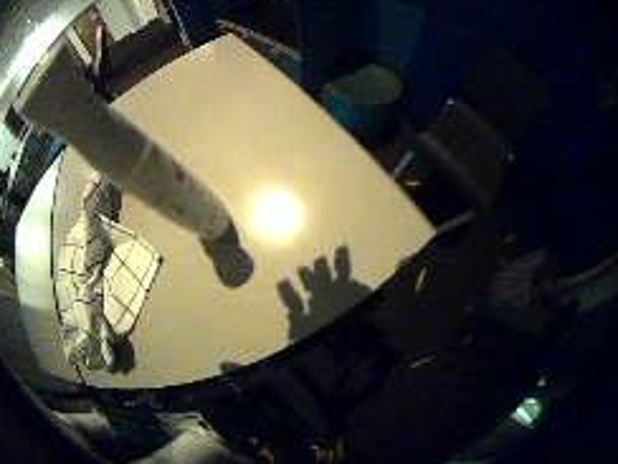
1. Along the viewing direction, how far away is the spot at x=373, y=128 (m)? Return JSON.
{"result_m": 1.044}
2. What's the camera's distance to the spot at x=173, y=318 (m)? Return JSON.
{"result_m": 0.237}
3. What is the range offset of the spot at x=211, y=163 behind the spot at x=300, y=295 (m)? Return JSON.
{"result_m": 0.039}
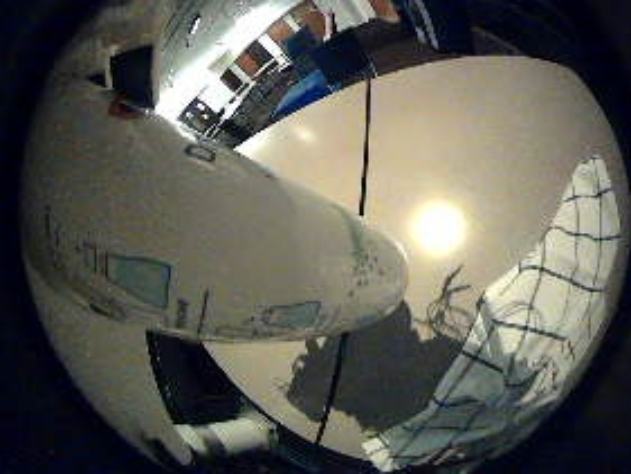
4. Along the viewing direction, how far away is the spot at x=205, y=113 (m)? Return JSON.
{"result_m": 3.445}
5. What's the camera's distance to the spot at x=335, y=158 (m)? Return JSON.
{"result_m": 0.320}
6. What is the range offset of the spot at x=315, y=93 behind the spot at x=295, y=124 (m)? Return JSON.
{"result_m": 0.802}
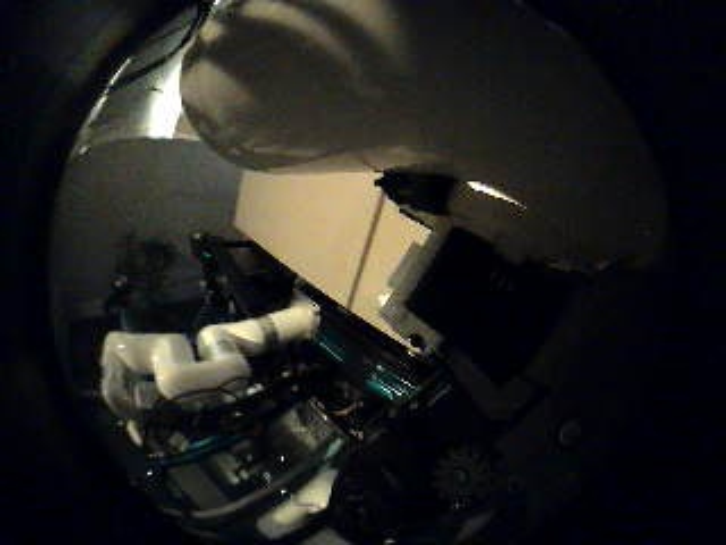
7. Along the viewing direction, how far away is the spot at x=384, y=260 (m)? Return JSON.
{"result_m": 0.317}
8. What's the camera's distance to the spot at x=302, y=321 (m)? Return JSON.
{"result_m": 0.489}
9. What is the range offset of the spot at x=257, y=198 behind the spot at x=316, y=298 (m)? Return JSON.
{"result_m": 0.098}
